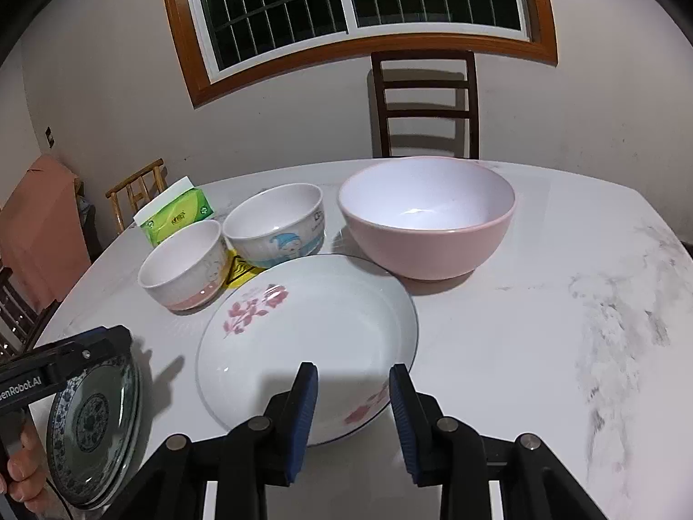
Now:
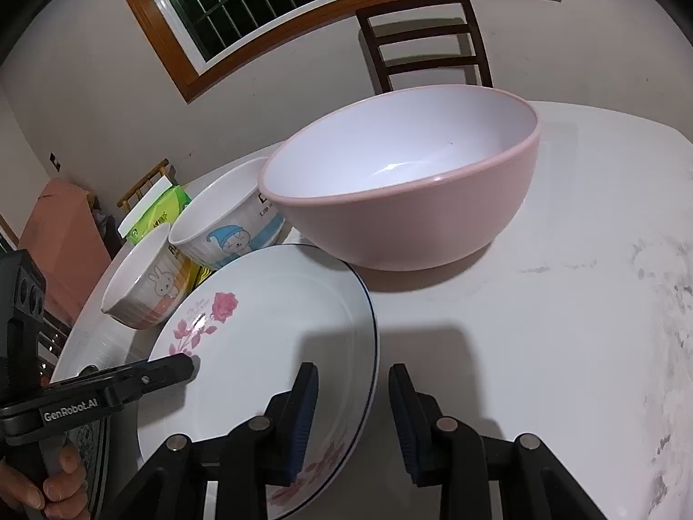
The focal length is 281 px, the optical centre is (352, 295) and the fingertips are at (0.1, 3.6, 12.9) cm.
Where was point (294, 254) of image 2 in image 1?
[344, 262]
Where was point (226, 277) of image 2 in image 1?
[280, 272]
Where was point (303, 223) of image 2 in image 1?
[367, 239]
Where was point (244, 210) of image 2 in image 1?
[304, 223]
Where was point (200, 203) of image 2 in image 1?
[250, 210]
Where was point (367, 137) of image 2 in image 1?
[395, 188]
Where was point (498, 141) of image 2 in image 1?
[487, 205]
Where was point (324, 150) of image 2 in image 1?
[368, 191]
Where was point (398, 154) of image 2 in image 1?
[413, 203]
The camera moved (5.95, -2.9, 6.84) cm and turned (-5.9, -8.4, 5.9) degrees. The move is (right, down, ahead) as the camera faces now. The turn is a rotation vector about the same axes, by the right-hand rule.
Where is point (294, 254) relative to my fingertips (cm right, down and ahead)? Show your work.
Same point in image 1: (344, 262)
Lens distortion: small
Without the rotation = (344, 262) rotated by (5.9, 8.4, -5.9) degrees = (381, 231)
Disparity in x = 381 − 294 = 87 px
Pixels from centre = 381 − 352 = 29 px
Depth = (focal length × move right − pixels from centre × move ahead) ÷ disparity = (281 × 5.95 − 29 × 6.84) ÷ 87 = (1671.95 − 198.36) ÷ 87 = 1473.59 ÷ 87 = 16.9 cm
Right of the camera = (x − centre x) × depth ÷ focal length = (294 − 352) × 16.9 ÷ 281 = -3.5 cm
Down from the camera = (y − centre y) × depth ÷ focal length = (254 − 295) × 16.9 ÷ 281 = -2.5 cm
Offset = (right, down, depth) − fingertips = (-3.5, -2.5, 16.9) − (0.1, 3.6, 12.9) = (-3.6, -6.1, 4.0) cm
If I closed now, would that point be between the fingertips? no
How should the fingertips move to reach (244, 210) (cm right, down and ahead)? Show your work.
Same point in image 1: (304, 223)
Lens distortion: too large to triangulate
Depth ≈ 18.0 cm
Right of the camera ≈ -7.6 cm
Down from the camera ≈ -6.0 cm
Offset = (right, down, depth) − fingertips = (-7.6, -6.0, 18.0) − (0.1, 3.6, 12.9) = (-7.7, -9.6, 5.1) cm
If I closed now, would that point be between the fingertips? no
